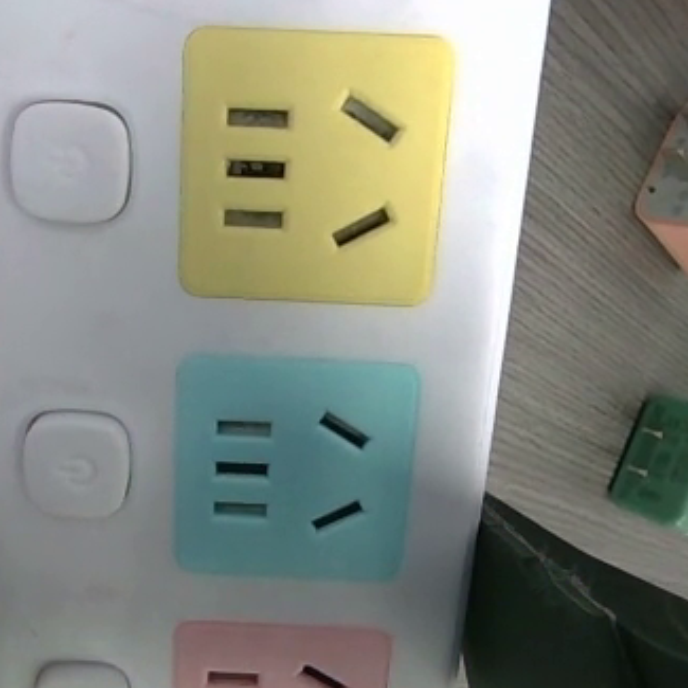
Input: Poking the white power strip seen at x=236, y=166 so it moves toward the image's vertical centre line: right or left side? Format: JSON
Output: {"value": "left"}
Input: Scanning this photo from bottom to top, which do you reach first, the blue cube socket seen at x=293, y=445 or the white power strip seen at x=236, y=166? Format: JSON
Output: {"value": "the blue cube socket"}
